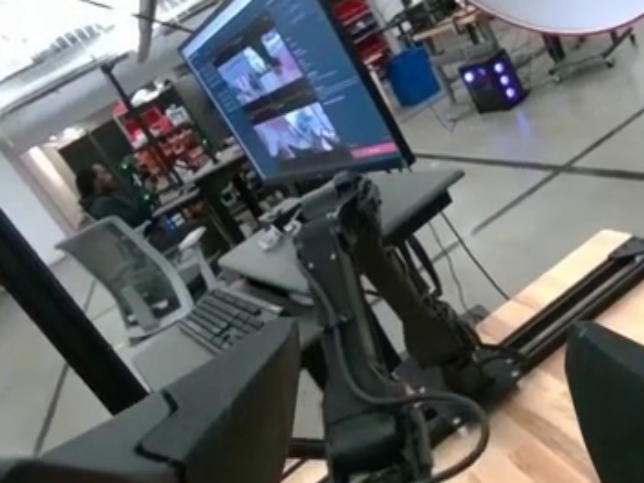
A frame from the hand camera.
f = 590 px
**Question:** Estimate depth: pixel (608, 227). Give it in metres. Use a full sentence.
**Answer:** Looking through the camera, pixel (608, 227) is about 2.86 meters away.

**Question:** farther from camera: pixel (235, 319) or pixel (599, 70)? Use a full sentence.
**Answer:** Looking at pixel (235, 319) and pixel (599, 70), the one further back is pixel (599, 70).

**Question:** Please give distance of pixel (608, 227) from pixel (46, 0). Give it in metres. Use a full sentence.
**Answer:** The straight-line distance between pixel (608, 227) and pixel (46, 0) is 4.76 meters.

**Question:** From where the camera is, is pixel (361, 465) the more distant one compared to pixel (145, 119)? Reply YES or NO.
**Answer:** NO

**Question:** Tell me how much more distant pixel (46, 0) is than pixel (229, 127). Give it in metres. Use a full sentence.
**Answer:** The camera's distance to pixel (46, 0) is greater than its distance to pixel (229, 127) by 3.48 meters.

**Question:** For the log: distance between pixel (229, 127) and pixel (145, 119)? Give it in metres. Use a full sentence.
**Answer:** The vector from pixel (229, 127) to pixel (145, 119) has a length of 3.82 meters.

